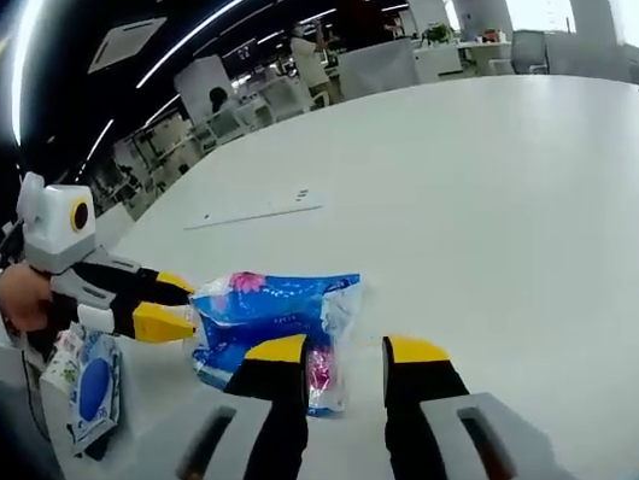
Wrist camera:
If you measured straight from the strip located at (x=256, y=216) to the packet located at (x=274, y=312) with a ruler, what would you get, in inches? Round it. 8 in.
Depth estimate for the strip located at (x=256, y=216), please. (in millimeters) 344 mm.
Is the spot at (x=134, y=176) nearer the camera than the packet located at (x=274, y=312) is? No.
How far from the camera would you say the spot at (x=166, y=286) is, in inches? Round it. 8 in.
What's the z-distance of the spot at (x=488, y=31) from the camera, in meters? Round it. 1.74 m.
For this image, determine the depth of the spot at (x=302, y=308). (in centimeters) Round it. 14 cm.
